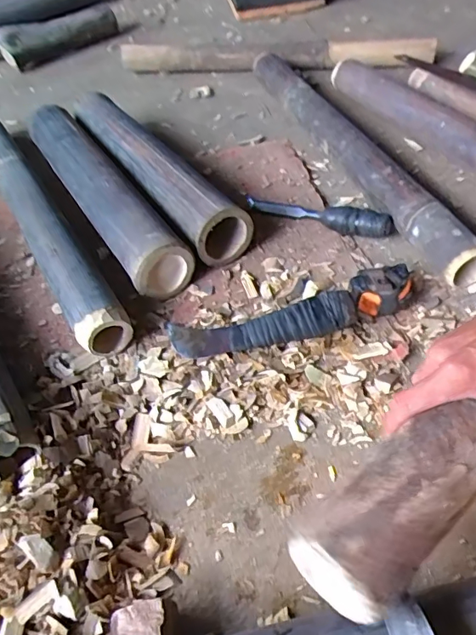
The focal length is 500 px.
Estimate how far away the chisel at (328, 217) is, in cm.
70.0
